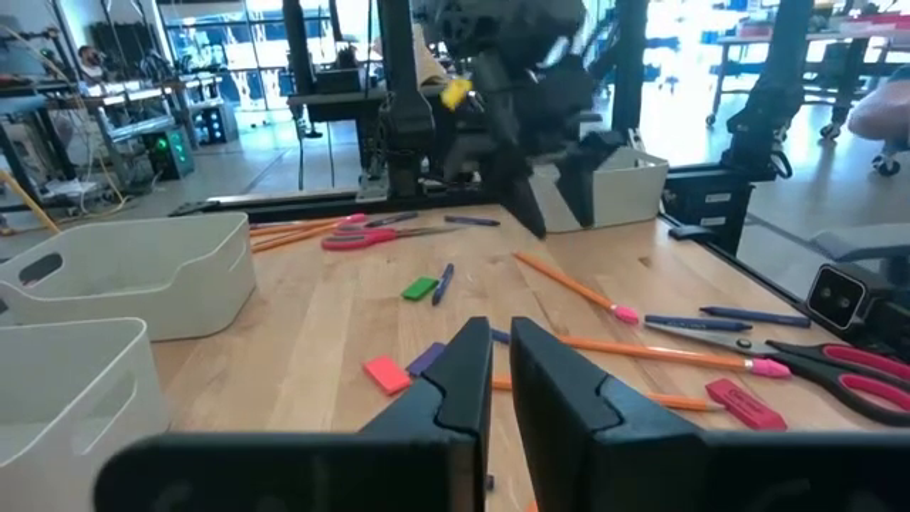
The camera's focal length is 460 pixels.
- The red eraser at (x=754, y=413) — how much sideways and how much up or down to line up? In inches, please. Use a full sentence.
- Getting the TCP in line with the red eraser at (x=754, y=413) takes 7.4 in right and 5.8 in down.
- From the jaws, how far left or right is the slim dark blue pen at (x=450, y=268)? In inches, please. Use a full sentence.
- The sideways correction needed to align the end effector with the slim dark blue pen at (x=450, y=268) is 0.8 in left.
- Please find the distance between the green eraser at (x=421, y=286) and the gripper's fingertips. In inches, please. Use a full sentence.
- The gap from the gripper tips to the green eraser at (x=421, y=286) is around 15.5 in.
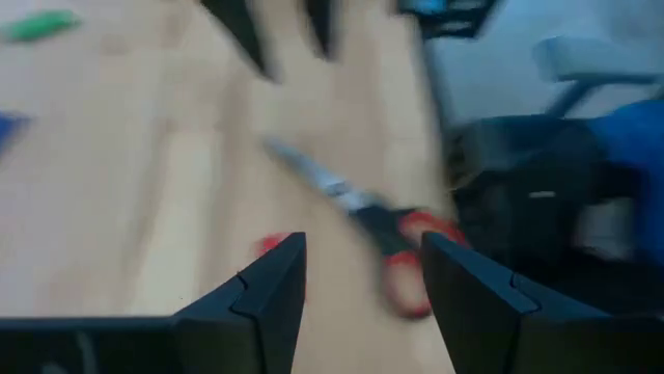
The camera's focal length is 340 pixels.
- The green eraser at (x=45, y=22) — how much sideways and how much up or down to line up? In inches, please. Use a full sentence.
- Getting the TCP in line with the green eraser at (x=45, y=22) takes 10.5 in left and 3.7 in up.
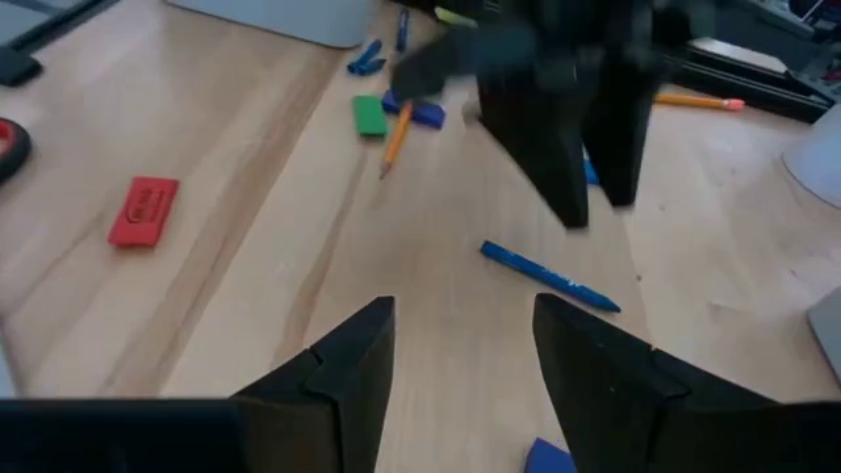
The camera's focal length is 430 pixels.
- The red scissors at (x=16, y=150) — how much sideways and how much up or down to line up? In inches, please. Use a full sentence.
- Getting the TCP in line with the red scissors at (x=16, y=150) takes 8.9 in left and 0.8 in up.
